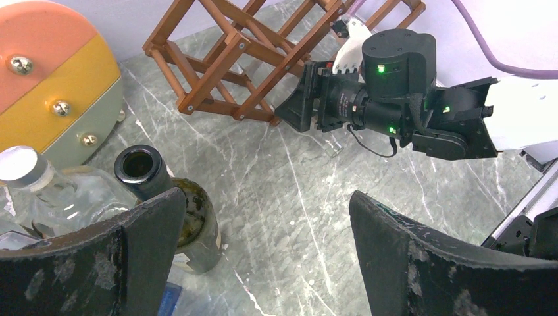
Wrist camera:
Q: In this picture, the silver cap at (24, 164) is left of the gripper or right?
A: Left.
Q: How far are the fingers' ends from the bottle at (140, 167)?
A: I estimate 9.3 centimetres.
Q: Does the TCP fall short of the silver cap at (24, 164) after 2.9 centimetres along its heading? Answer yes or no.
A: yes
